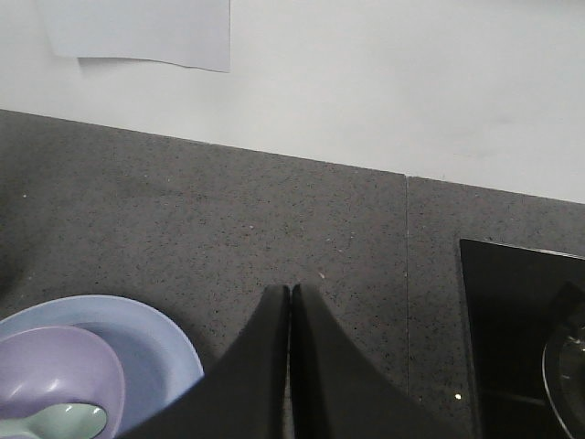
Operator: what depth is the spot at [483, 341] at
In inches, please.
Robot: 17 inches.
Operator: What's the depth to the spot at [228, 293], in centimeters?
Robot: 45 centimeters.
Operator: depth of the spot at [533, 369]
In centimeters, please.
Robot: 41 centimeters.
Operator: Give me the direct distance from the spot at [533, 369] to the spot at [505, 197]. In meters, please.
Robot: 0.24 meters.
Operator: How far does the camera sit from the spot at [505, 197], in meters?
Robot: 0.58 meters.
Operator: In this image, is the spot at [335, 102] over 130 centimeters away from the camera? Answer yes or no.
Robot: No.
